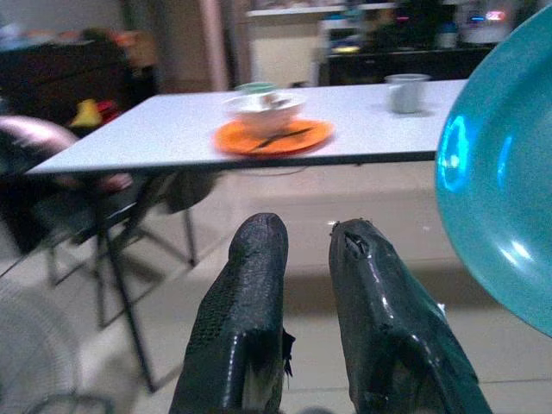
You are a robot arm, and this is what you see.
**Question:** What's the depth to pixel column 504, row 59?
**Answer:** 19 centimeters

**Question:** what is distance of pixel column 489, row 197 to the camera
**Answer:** 21 centimeters

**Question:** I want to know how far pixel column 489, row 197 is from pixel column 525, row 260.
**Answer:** 4 centimeters

